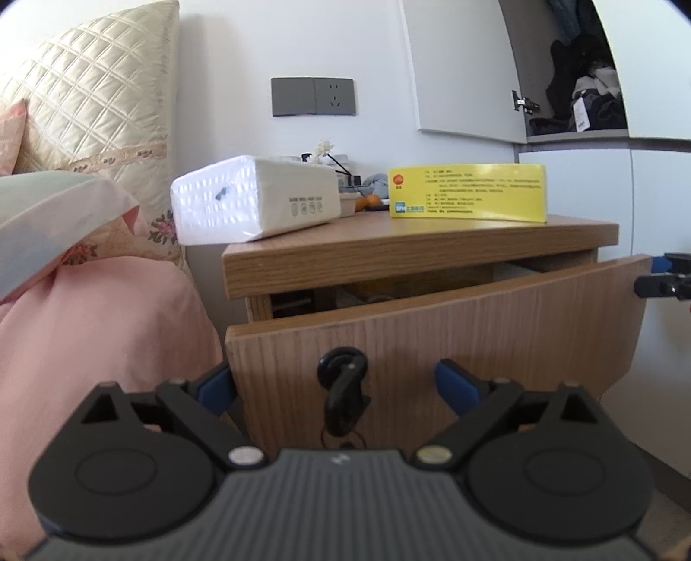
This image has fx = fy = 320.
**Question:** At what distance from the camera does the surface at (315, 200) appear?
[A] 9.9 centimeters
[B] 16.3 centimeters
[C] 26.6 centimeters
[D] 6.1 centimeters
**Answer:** [C] 26.6 centimeters

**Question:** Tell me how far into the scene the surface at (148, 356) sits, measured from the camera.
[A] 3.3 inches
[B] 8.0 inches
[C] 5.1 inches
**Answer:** [B] 8.0 inches

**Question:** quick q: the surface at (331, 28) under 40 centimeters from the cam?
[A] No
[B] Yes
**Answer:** [A] No

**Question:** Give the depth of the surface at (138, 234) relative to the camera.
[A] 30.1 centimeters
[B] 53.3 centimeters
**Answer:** [A] 30.1 centimeters

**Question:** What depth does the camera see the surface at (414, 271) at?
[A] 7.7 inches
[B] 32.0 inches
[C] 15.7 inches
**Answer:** [A] 7.7 inches

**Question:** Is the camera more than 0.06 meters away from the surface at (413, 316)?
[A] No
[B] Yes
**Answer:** [B] Yes

